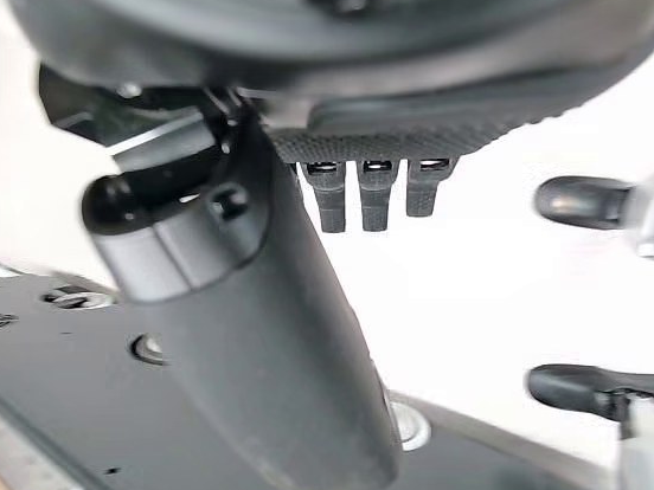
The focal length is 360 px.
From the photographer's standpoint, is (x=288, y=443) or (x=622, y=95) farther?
(x=622, y=95)

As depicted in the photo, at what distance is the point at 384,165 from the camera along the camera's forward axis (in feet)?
0.487

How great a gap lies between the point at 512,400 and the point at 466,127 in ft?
1.902

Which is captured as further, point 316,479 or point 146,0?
point 316,479

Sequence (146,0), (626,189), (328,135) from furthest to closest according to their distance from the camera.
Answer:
1. (626,189)
2. (328,135)
3. (146,0)

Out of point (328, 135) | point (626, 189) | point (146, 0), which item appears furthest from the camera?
point (626, 189)

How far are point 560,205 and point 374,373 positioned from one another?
1.621 feet

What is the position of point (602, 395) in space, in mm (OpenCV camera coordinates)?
(361, 198, 457)

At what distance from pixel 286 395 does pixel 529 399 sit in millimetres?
581

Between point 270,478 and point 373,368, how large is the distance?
3.4 centimetres

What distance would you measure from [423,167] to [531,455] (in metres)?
0.568

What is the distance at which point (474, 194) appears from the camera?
0.530 meters

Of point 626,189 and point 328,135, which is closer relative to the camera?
point 328,135

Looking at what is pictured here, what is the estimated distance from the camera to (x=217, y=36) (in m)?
0.045

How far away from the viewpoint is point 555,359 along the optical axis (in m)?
0.501

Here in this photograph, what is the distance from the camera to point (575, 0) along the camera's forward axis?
1.74 inches

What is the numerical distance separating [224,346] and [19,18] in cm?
5.3

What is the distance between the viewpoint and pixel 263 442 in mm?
69

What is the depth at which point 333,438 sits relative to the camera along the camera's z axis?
0.073 metres

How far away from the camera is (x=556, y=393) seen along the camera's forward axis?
487mm

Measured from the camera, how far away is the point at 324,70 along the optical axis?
0.162 ft

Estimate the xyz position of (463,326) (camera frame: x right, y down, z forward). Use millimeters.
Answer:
(211, 125, 546)

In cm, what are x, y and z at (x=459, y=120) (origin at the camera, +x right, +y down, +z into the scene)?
(2.3, -2.2, 6.4)
